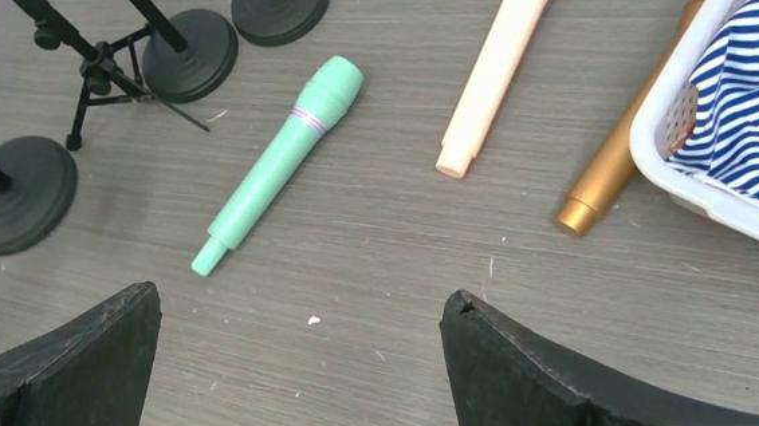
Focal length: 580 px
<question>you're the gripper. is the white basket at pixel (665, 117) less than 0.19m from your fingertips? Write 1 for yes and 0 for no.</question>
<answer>0</answer>
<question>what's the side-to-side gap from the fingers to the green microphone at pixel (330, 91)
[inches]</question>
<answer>Right by 0.9in.</answer>
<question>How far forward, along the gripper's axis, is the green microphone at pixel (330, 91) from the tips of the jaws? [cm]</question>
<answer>34.5cm.</answer>
